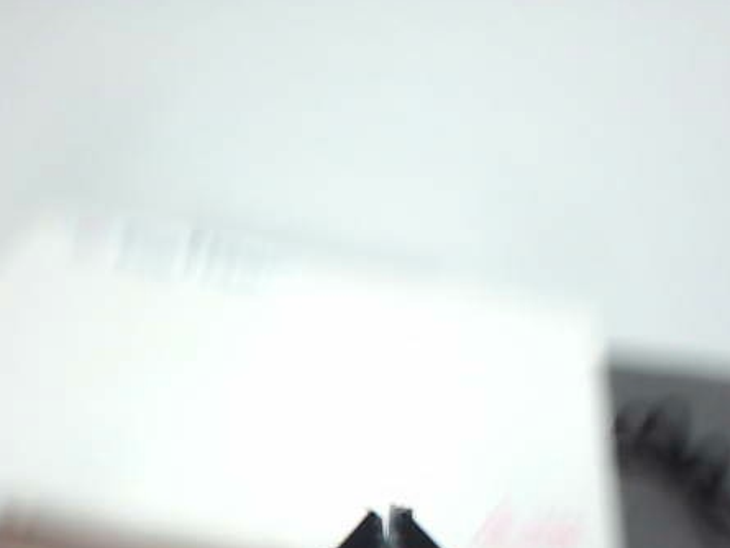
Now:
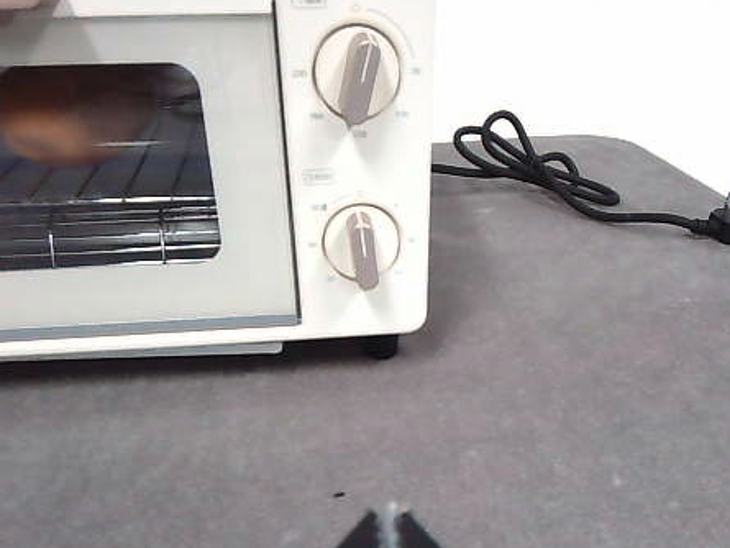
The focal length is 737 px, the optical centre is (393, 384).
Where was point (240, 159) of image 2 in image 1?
out of view
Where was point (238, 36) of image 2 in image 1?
out of view
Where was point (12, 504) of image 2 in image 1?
out of view
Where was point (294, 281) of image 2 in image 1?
out of view
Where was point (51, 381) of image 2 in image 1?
out of view
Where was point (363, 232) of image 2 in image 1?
out of view
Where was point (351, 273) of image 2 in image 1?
out of view
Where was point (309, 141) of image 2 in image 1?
out of view
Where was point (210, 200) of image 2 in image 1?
out of view
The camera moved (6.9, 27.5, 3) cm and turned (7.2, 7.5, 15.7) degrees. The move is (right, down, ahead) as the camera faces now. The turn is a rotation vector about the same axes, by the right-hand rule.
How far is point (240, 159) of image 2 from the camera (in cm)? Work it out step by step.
In image 1: out of view, so can't triangulate
Depth ≈ 32.4 cm
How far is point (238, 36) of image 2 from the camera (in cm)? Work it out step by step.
In image 1: out of view, so can't triangulate
Depth ≈ 29.6 cm
